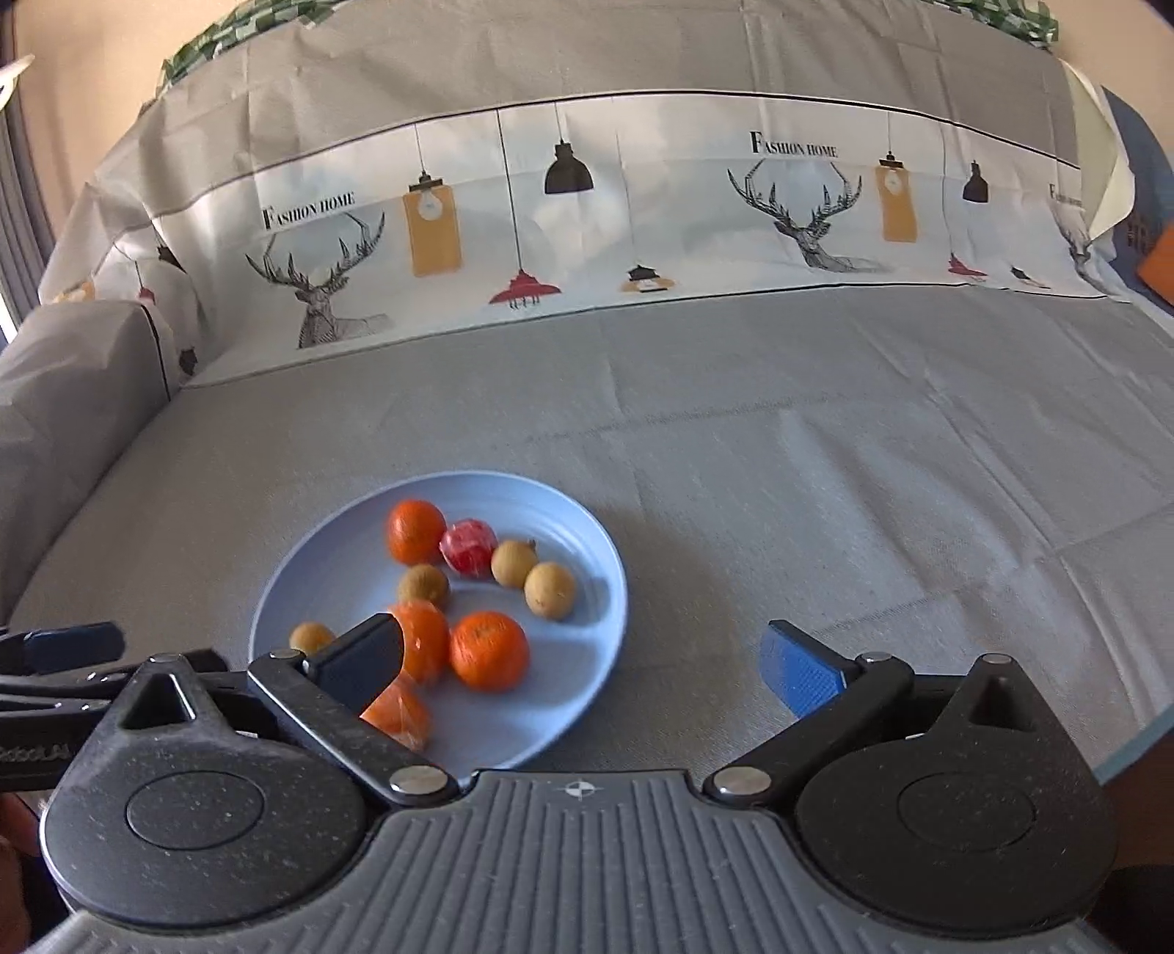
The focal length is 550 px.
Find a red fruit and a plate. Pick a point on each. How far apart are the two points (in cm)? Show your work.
Red fruit: at (468, 547), depth ≈ 28.7 cm
Plate: at (588, 580), depth ≈ 28.5 cm
Offset across the image ≈ 6.5 cm
Depth offset = 28.7 − 28.5 = 0.2 cm
Total distance = √(offset across the image² + depth offset²) = √(6.5² + 0.2²) = 6.5 cm
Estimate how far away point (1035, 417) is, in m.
0.361
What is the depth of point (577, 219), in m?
0.600
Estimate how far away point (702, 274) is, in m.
0.585
